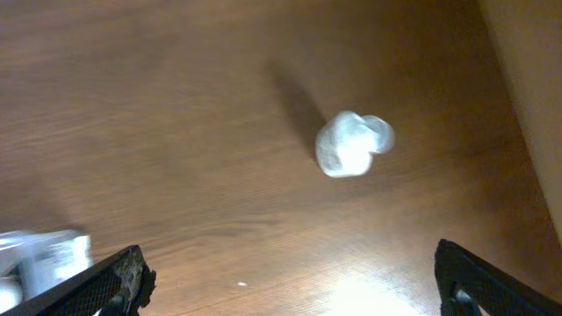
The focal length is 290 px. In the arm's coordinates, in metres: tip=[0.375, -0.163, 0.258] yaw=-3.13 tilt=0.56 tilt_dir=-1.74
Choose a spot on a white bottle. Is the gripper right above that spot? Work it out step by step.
White bottle: pixel (356, 136)
Spot straight below the gripper: (255, 211)
Error right in the image ≈ 0.089 m
Error up in the image ≈ 0.075 m
Image right, in the arm's axes = (cos(yaw), sin(yaw)) = (cos(-3.13), sin(-3.13)) = (-1.000, -0.012)
Image up, in the arm's axes = (-sin(yaw), cos(yaw)) = (0.012, -1.000)
Move = error right · image right + error up · image up = 0.089 · (-1.000, -0.012) + 0.075 · (0.012, -1.000) = (-0.088, -0.076) m
Goal = tip + move = (0.375, -0.163) + (-0.088, -0.076) = (0.287, -0.239) m
Length of the move = √((-0.088)² + (-0.076)²) = 0.116 m
Lined up (within 0.02 m)? 0.116 ≥ 0.02, so no
